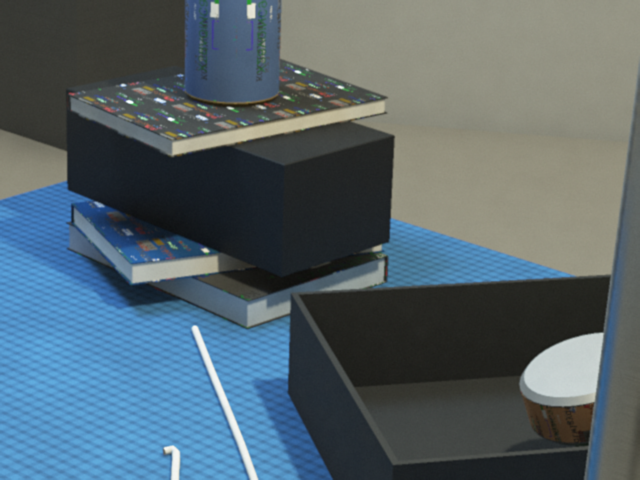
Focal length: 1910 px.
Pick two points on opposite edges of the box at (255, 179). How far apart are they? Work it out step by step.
Actual size: about 28.6 cm
Opposite edges: (66, 119), (390, 222)
Size in pixels = sqrt((390 - 66)^2 + (222 - 119)^2) = 340 px
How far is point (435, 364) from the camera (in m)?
1.34
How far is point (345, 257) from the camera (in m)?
1.51
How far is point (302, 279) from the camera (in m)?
1.46
